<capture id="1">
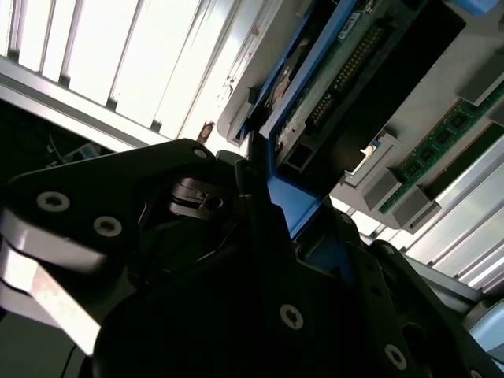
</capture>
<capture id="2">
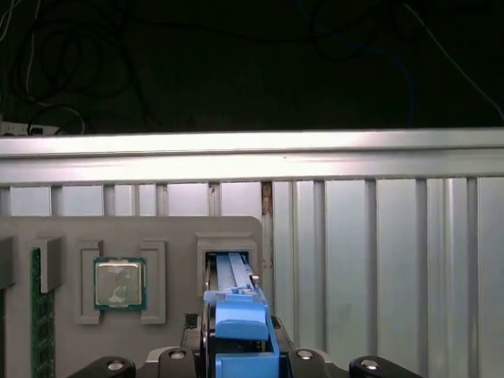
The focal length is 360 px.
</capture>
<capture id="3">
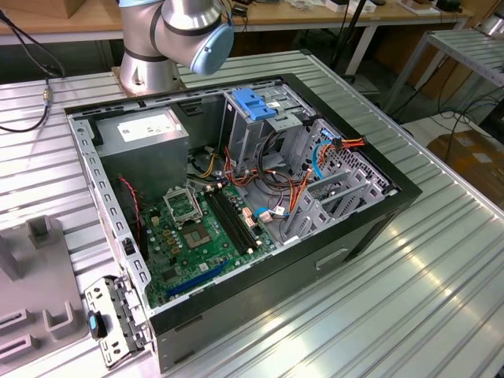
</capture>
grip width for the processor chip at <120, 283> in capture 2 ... 3.7 cm
